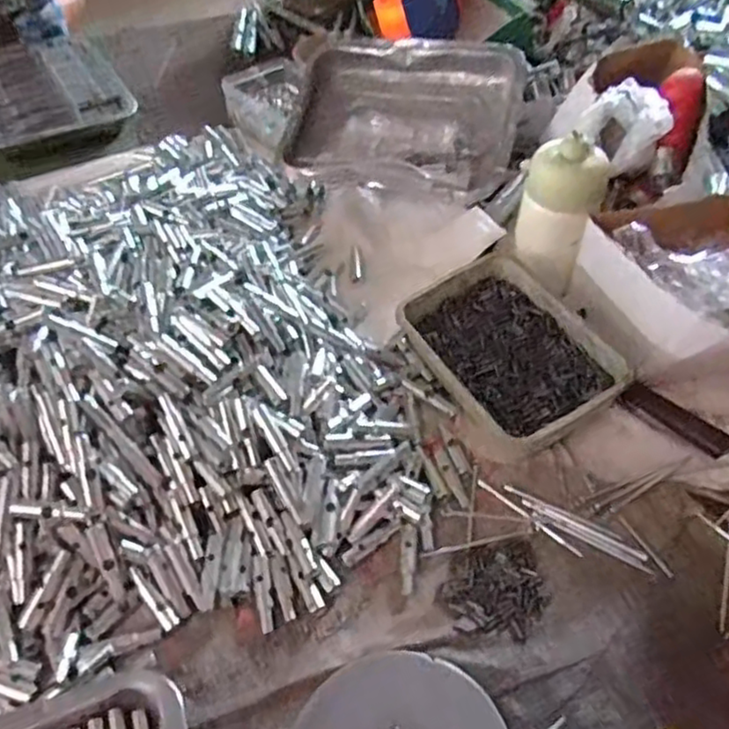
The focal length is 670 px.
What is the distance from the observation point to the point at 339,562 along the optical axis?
46.8cm

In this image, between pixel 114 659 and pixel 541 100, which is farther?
pixel 541 100

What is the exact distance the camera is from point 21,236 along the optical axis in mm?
597

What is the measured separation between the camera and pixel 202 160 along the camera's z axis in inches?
30.07

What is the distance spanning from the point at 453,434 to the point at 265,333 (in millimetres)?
170

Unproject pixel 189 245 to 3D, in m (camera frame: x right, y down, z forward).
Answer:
(-0.152, -0.104, 0.586)

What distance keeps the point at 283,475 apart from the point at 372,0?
70.3 cm

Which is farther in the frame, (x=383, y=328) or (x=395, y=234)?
(x=395, y=234)

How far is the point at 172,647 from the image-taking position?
0.434 meters

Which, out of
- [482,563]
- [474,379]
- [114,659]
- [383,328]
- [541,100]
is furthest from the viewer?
[541,100]

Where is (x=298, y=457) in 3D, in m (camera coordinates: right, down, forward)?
(-0.048, 0.068, 0.495)

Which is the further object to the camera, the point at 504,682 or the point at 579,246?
the point at 579,246

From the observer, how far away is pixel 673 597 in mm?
452

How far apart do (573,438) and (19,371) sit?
1.400 feet

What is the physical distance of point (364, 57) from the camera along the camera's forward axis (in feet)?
2.560

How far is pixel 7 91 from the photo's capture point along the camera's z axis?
0.893 metres

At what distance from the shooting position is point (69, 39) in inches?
37.41

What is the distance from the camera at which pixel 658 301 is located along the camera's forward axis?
0.530 m

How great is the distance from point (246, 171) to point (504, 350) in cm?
38.5

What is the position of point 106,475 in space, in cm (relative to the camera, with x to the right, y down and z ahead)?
(-17.3, 7.5, 45.4)

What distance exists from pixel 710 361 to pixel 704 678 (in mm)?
267

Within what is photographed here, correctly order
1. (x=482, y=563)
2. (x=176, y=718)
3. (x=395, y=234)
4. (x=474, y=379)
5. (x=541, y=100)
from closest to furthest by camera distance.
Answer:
(x=176, y=718)
(x=482, y=563)
(x=474, y=379)
(x=395, y=234)
(x=541, y=100)

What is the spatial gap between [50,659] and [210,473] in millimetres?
149
